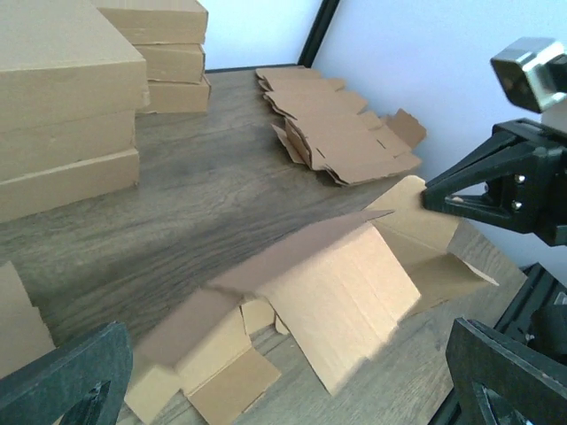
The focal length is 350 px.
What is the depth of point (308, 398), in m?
0.382
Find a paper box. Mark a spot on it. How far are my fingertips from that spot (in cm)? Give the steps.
Where the fingertips would meet: pixel (289, 341), depth ≈ 9.5 cm
Paper box: pixel (172, 62), depth ≈ 55.0 cm
Ahead = object depth − fingertip depth = 55.0 − 9.5 = 45.5 cm
Right of the fingertips ≈ -18.4 cm
Down from the fingertips ≈ -27.9 cm
Straight-line distance = √(ahead² + right² + down²) = √(45.5² + (-18.4)² + (-27.9)²) = 56.5 cm
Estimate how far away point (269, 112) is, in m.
0.712
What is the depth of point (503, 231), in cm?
72.7
